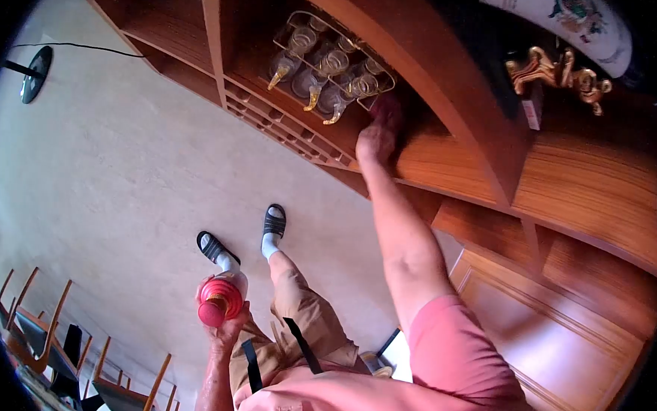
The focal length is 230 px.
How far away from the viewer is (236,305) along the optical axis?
1.166 ft

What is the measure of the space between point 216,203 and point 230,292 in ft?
2.425

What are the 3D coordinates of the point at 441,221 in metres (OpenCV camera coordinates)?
(0.403, 0.057, 0.753)

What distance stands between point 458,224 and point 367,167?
45.7 cm

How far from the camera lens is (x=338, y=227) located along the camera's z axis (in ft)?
4.313

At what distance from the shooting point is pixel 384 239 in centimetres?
34.6

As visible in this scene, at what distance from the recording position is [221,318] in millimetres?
284

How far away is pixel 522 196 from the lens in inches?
9.40

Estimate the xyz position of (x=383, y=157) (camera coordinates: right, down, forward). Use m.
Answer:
(0.119, -0.103, 0.483)

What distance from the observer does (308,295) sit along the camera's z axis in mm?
649

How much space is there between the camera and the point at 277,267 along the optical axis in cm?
87.2

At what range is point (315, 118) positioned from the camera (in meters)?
0.460

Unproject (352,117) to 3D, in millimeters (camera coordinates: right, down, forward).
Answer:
(57, -204, 504)

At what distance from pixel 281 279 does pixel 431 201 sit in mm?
621

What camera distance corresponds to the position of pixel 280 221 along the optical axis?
43.04 inches
